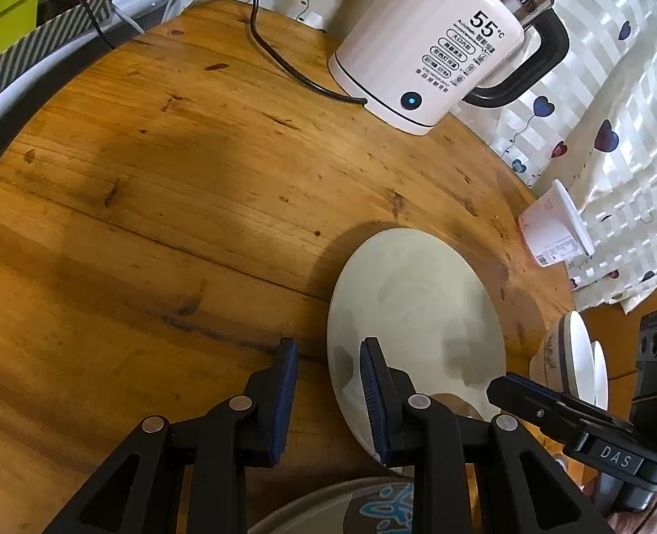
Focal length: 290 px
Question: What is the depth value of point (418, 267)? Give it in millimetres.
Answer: Roughly 181 millimetres.

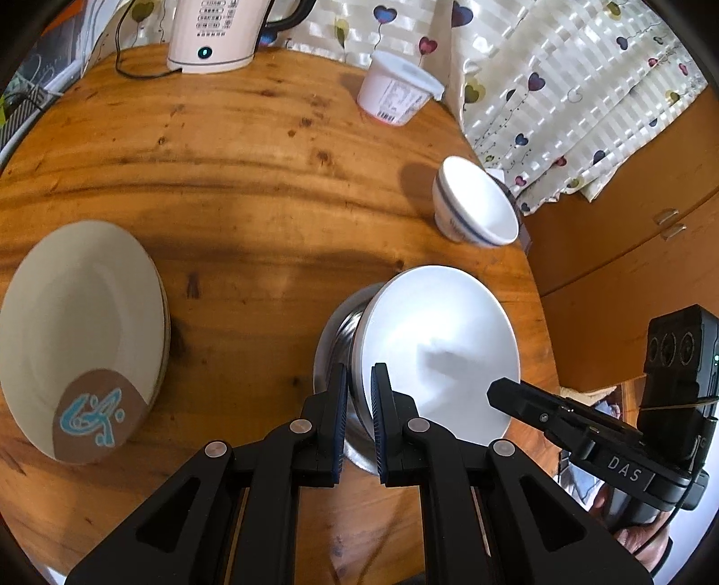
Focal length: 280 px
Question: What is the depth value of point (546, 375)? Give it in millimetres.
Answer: Roughly 304 millimetres.

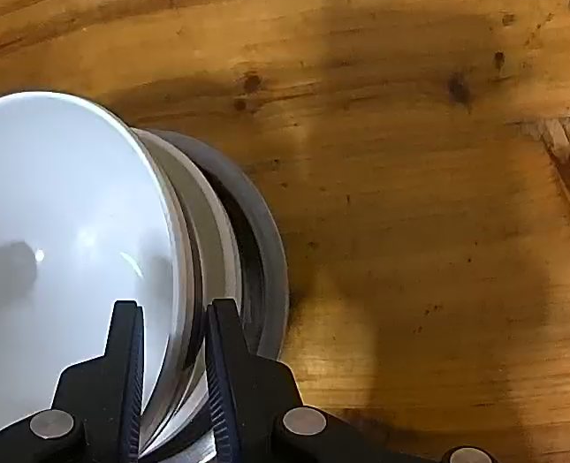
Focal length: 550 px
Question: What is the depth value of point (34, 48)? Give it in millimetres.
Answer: Roughly 284 millimetres.

